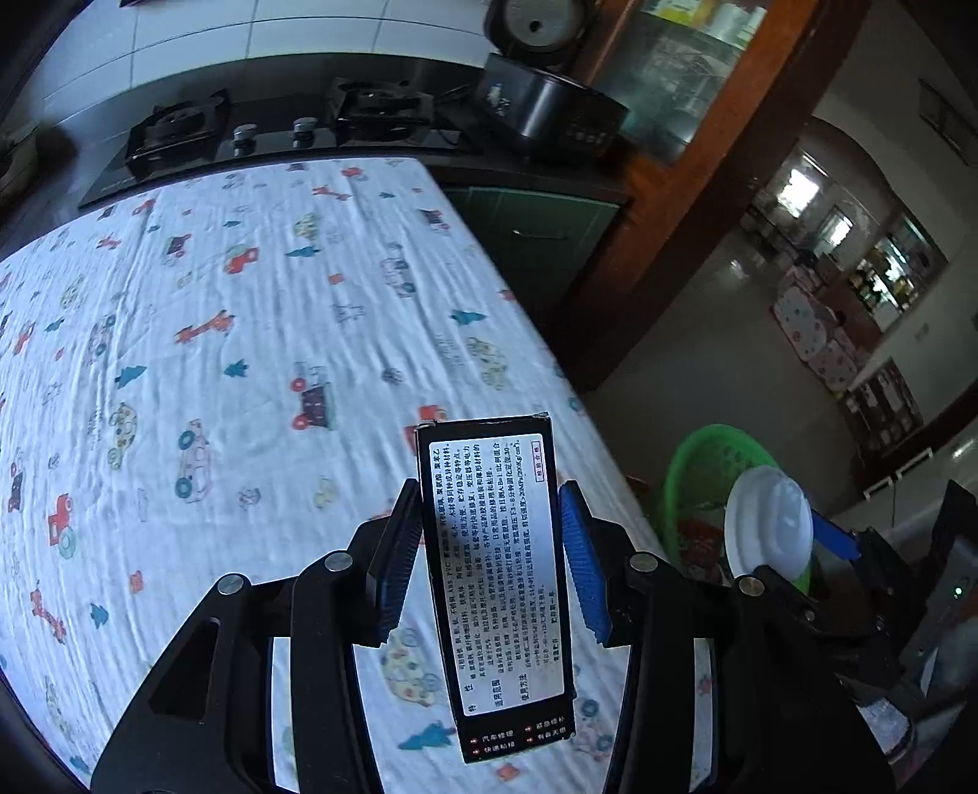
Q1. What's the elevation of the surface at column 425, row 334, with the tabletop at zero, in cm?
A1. 0.0

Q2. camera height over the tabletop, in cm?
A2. 21.1

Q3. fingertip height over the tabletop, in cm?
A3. 9.0

